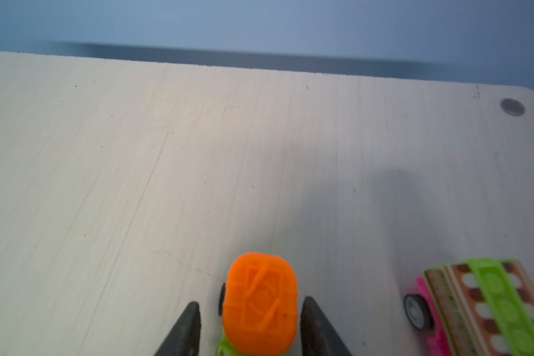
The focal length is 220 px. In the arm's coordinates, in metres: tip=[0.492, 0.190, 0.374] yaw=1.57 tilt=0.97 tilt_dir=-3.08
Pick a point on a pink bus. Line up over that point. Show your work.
Pink bus: pixel (494, 312)
Spot straight below the gripper: (241, 312)
Error right in the image ≈ 0.081 m
Error up in the image ≈ -0.001 m
Image right, in the arm's axes = (cos(yaw), sin(yaw)) = (cos(1.57), sin(1.57)) = (0.001, 1.000)
Image up, in the arm's axes = (-sin(yaw), cos(yaw)) = (-1.000, 0.001)
Move = error right · image right + error up · image up = 0.081 · (0.001, 1.000) + (-0.001) · (-1.000, 0.001) = (0.001, 0.081) m
Target = tip + move = (0.492, 0.190) + (0.001, 0.081) = (0.493, 0.271) m
Length of the move = √(0.001² + 0.081²) = 0.081 m
Lined up before the move (within 0.02 m)? 0.081 ≥ 0.02, so no
